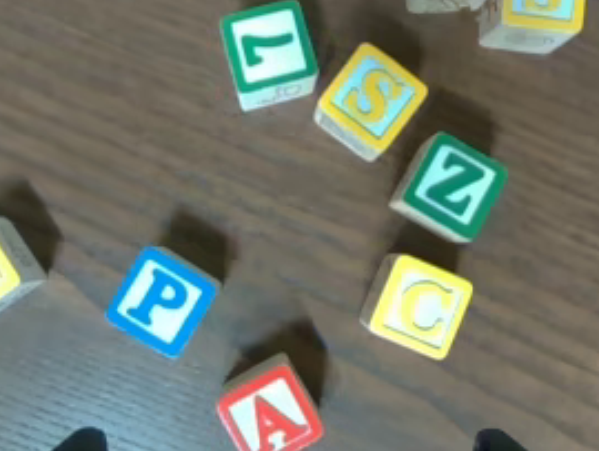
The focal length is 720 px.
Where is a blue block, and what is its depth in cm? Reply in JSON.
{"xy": [167, 294], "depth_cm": 25.6}
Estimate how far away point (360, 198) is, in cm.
28.9
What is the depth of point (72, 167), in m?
0.29
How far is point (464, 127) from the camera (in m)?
0.29
